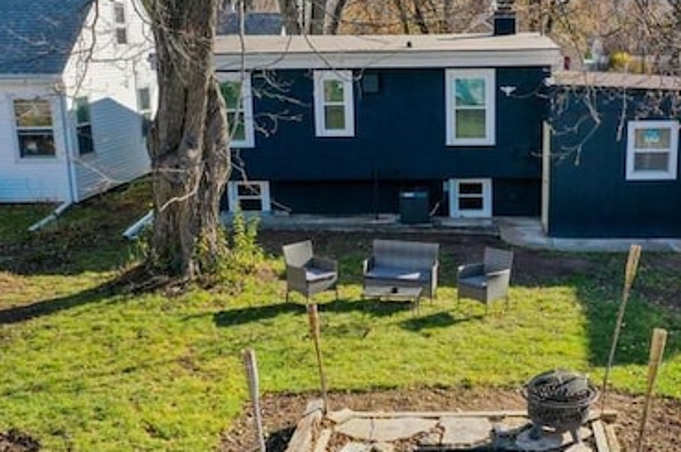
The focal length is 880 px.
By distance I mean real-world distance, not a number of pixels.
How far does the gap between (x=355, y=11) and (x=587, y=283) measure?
23556 millimetres

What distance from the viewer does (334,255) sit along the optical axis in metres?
15.1

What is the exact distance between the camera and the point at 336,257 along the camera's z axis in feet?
49.1

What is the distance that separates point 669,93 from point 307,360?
7981 millimetres

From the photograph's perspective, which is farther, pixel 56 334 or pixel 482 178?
pixel 482 178

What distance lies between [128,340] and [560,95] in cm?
809

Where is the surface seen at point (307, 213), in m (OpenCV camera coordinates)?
(-0.67, -0.26, 18.50)

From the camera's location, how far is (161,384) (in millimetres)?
9698

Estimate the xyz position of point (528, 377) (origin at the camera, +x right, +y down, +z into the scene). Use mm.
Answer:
(2038, 1640, 9377)

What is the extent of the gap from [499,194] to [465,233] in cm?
164

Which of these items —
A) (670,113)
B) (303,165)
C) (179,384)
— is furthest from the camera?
(303,165)

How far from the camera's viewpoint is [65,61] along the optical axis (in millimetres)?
19603

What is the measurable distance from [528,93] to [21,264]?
9585mm

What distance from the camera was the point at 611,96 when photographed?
1466cm

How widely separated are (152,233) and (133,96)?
11491 mm

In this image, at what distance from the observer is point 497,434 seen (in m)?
7.78

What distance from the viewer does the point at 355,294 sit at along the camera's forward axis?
41.8 ft

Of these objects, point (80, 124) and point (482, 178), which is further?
point (80, 124)

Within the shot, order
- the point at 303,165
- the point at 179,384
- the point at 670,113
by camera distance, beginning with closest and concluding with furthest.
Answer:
the point at 179,384, the point at 670,113, the point at 303,165

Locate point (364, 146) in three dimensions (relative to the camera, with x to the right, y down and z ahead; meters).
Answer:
(0.49, -1.56, 17.66)

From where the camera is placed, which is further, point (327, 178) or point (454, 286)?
point (327, 178)

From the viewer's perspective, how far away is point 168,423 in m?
8.65

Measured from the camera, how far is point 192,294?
12.9m
